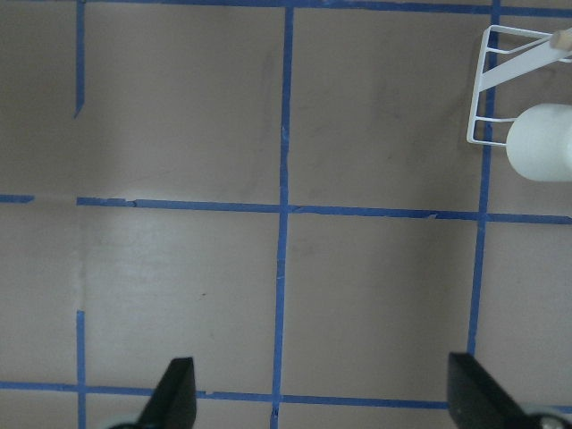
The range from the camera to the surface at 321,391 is 51.9 cm.
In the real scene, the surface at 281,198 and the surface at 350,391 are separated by 25.6 cm, point to point.
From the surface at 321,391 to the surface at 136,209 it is 31.9 cm.
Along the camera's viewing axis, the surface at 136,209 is 50.0 cm out.
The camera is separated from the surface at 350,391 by 51.8 cm.
